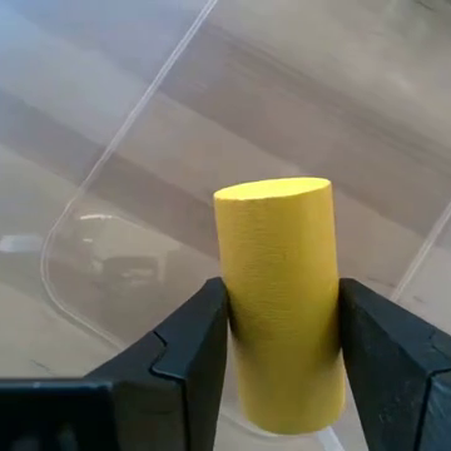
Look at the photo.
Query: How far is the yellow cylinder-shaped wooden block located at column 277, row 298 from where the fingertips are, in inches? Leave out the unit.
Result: 0.6
